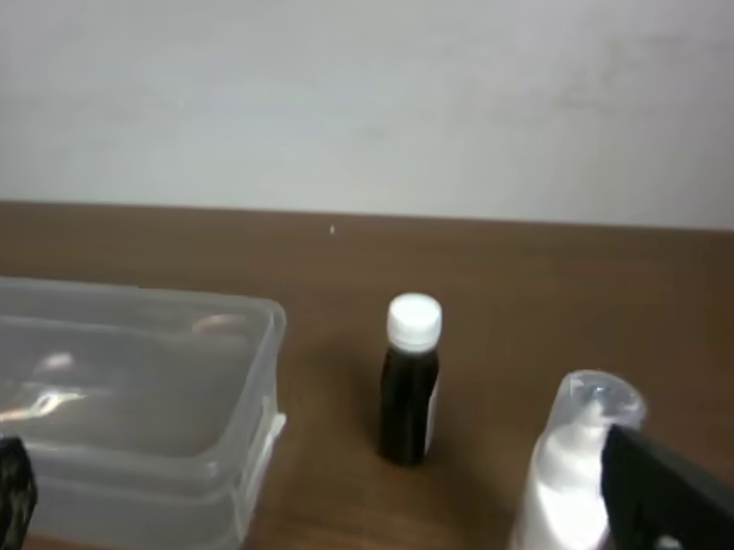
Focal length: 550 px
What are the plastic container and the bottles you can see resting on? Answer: They are resting on a brown surface.
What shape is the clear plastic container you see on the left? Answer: It is rectangular with rounded corners.
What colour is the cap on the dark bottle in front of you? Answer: The cap is white.
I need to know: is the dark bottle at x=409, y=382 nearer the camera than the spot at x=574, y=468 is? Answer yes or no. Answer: no
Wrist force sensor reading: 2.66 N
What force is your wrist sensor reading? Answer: 2.66 N
